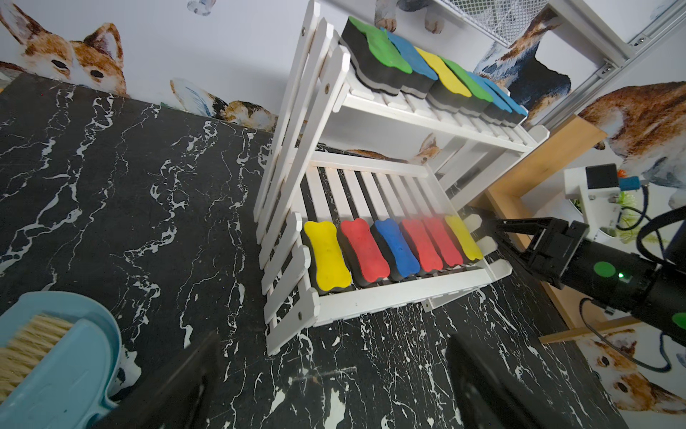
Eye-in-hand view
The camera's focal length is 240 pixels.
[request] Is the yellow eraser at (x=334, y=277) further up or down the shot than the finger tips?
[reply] In the shot, the yellow eraser at (x=334, y=277) appears further up.
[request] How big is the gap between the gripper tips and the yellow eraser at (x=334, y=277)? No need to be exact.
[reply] It measures 14 centimeters.
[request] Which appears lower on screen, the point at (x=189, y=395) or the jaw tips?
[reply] In the photo, the point at (x=189, y=395) appears lower than the jaw tips.
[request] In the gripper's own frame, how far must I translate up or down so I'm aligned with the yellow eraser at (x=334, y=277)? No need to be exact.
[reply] The gripper should go 7 centimeters down.
